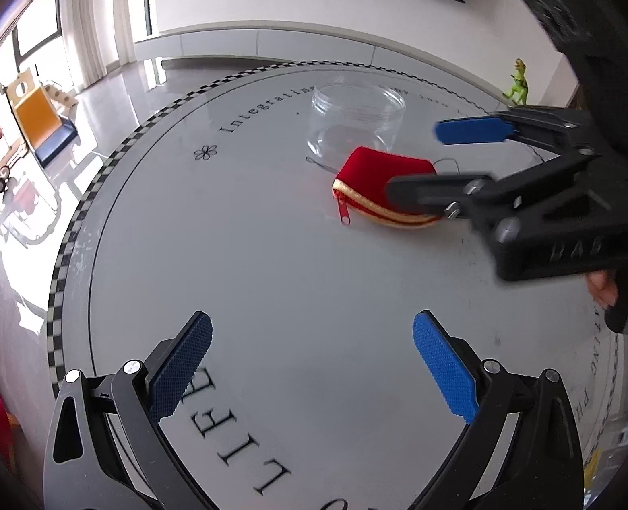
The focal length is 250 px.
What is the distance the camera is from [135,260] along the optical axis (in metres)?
0.148

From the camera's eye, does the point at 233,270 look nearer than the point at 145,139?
Yes

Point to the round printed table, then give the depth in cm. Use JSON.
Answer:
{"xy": [240, 252], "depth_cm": 16.1}

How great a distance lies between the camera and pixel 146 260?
15.0 centimetres

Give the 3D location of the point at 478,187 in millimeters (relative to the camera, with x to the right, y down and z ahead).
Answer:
(59, -24, 73)

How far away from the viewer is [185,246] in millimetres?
159

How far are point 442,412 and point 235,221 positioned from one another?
0.637 feet

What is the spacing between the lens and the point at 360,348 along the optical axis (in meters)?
0.138

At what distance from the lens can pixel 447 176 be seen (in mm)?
89

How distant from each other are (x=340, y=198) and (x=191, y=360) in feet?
0.463

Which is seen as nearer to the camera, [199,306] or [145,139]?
[199,306]

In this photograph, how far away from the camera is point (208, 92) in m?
0.279

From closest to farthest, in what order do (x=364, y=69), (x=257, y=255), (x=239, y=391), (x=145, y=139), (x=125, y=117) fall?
1. (x=239, y=391)
2. (x=257, y=255)
3. (x=145, y=139)
4. (x=364, y=69)
5. (x=125, y=117)

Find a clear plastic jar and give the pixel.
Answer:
(357, 119)

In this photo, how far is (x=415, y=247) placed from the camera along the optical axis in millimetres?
178

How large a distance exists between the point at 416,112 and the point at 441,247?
248mm

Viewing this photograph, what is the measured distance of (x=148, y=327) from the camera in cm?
12.8

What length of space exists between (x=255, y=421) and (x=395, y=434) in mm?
81

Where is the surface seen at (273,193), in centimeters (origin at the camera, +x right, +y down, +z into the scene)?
(-3.2, -4.8, 18.9)
